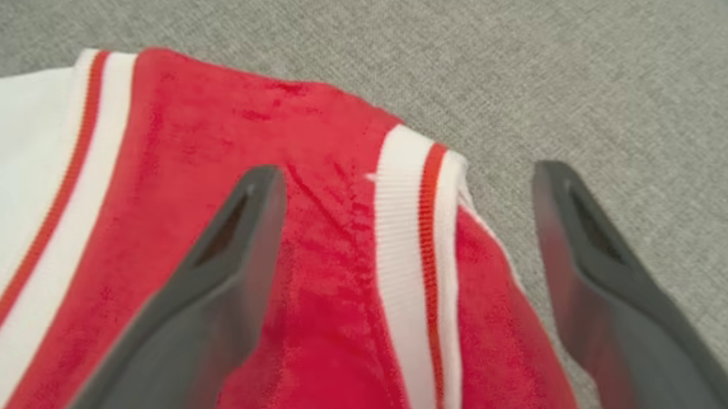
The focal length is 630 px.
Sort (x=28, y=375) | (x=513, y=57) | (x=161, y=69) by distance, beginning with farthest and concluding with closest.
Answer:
(x=513, y=57) → (x=161, y=69) → (x=28, y=375)

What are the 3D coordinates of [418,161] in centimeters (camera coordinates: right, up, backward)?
(1.4, 1.1, -16.1)

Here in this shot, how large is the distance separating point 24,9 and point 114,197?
0.07 m

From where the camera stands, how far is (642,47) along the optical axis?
0.21 meters

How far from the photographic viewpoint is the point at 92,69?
17.5 centimetres

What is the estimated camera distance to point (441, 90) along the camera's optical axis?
0.19m

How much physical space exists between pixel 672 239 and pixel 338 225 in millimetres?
95

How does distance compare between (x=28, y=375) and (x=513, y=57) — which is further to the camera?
(x=513, y=57)

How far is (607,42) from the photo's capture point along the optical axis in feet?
0.69

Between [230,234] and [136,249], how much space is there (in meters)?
0.07

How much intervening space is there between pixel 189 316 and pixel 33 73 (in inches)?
5.05

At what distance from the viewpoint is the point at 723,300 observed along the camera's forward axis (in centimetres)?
16.9

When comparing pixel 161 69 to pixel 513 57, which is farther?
pixel 513 57

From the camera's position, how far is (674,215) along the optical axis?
0.18 metres

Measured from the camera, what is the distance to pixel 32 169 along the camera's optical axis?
162 millimetres

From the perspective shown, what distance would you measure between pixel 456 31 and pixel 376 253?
88 millimetres

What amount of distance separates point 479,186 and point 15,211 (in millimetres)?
119

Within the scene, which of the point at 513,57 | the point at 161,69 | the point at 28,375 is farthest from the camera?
the point at 513,57

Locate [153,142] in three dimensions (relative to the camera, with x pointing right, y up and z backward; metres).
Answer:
(-0.056, 0.016, -0.166)

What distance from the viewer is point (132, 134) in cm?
16.8

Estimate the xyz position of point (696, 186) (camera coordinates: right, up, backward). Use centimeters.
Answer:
(10.0, 0.5, -18.7)

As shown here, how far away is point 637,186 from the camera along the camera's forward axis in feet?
0.60
